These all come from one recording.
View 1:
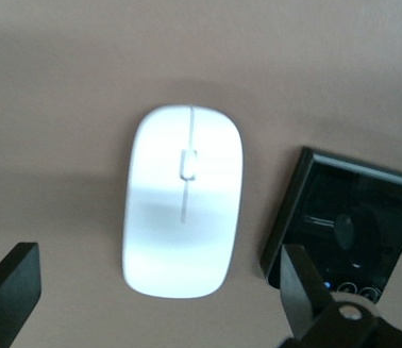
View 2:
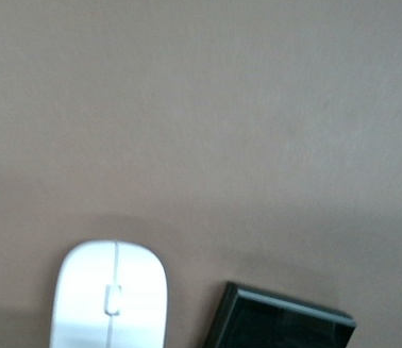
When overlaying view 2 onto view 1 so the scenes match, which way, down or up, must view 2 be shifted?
up

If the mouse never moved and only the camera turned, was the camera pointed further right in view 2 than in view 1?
yes

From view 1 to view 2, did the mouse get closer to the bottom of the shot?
yes

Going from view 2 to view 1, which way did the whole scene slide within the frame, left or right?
right

